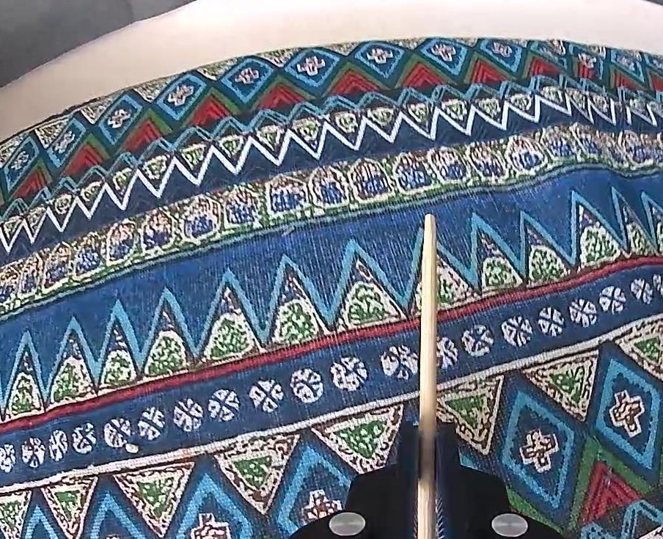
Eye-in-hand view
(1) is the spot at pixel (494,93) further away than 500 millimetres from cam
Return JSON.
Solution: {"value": false}
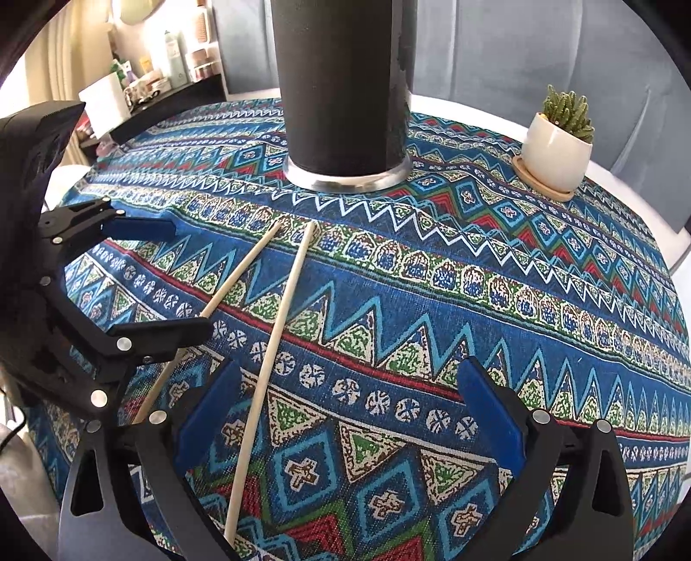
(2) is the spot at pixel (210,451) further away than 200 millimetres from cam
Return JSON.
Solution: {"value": false}
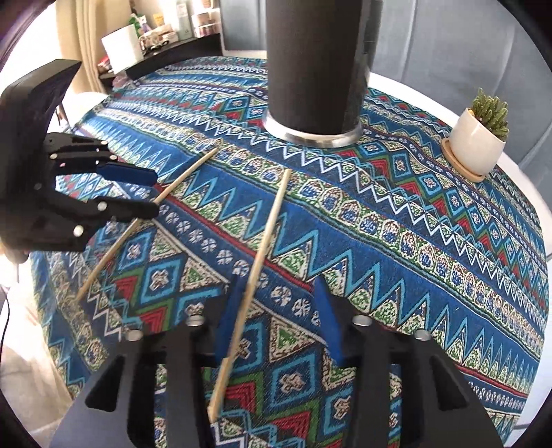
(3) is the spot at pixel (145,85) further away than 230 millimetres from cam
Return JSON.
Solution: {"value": true}
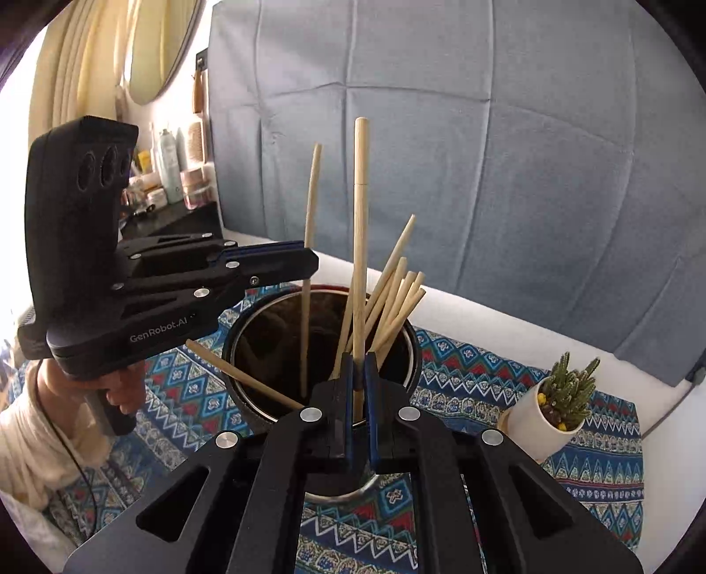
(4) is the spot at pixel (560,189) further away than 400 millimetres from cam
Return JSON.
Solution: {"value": false}
